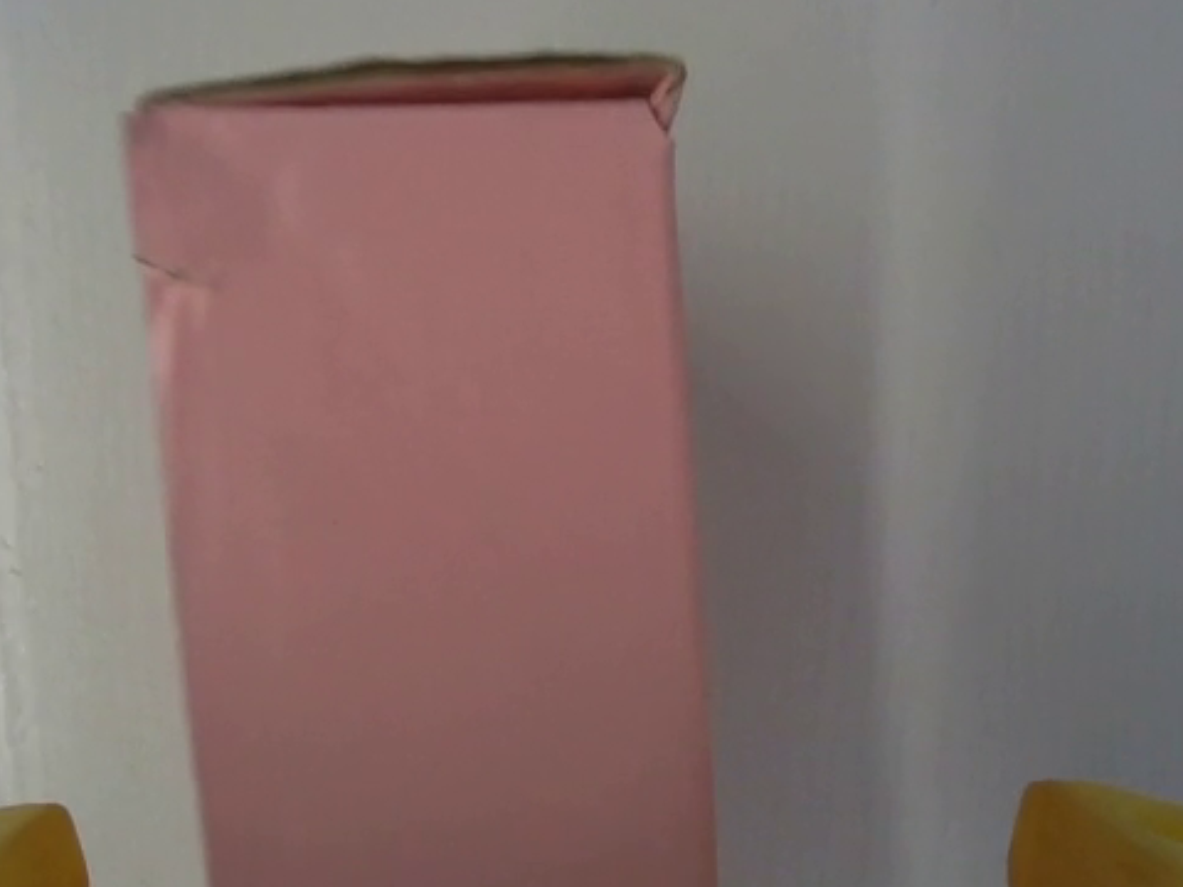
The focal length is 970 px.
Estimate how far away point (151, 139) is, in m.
0.069
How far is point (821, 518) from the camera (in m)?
0.180
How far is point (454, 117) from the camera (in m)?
0.070
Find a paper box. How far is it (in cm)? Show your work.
Location: (434, 614)
Endpoints: (175, 577), (695, 553)
Apparent size = √((695 − 175)² + (577 − 553)²) = 521 px
Actual size ≈ 4.0 cm
Distance from the camera = focal length × actual size ÷ apparent size = 970 × 4.0 ÷ 521 = 7.4 cm
